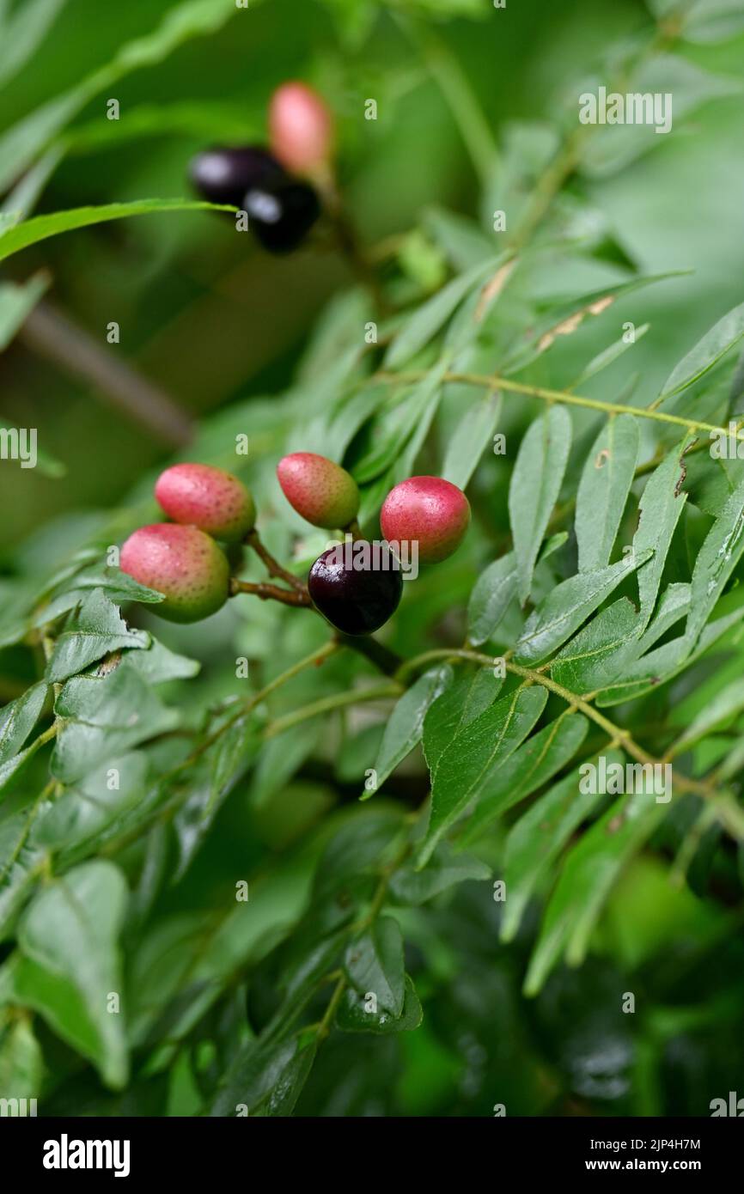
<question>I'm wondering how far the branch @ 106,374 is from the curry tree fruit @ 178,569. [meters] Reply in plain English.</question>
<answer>Somewhere around 0.136 m.</answer>
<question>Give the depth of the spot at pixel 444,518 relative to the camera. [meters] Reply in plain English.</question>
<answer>About 0.178 m from the camera.</answer>
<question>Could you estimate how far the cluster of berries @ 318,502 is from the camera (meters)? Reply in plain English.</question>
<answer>Somewhere near 0.180 m.</answer>
